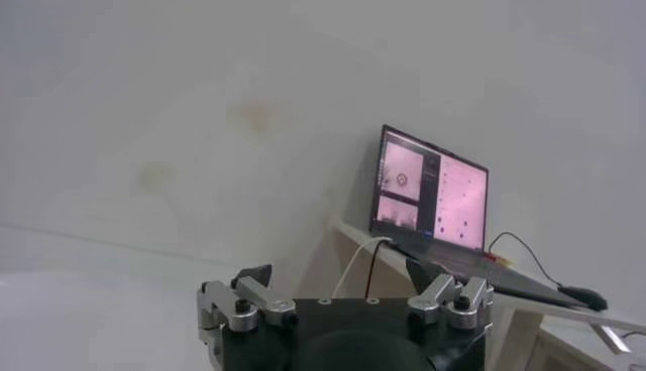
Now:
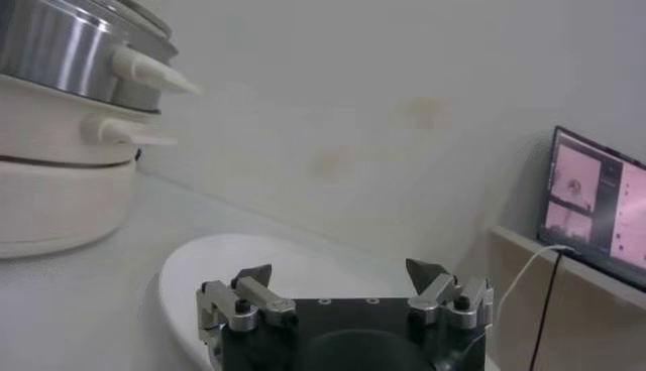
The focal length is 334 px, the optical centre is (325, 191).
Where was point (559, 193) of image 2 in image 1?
[389, 186]
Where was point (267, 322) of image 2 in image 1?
on the gripper
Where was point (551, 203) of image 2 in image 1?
[382, 196]
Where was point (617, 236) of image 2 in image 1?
[438, 220]
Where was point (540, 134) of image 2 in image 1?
[372, 134]
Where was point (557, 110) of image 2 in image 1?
[384, 110]
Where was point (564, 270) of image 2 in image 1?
[379, 259]
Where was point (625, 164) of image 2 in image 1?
[442, 156]
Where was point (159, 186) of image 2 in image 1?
out of view
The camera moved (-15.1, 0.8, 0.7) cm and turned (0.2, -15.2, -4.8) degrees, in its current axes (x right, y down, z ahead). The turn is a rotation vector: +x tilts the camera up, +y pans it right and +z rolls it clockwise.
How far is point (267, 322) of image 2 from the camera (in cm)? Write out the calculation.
Same point in image 1: it moves with the camera, so can't triangulate
Estimated depth ≈ 14.8 cm
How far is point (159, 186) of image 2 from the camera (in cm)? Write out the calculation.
Same point in image 1: out of view, so can't triangulate
Estimated depth ≈ 61.5 cm
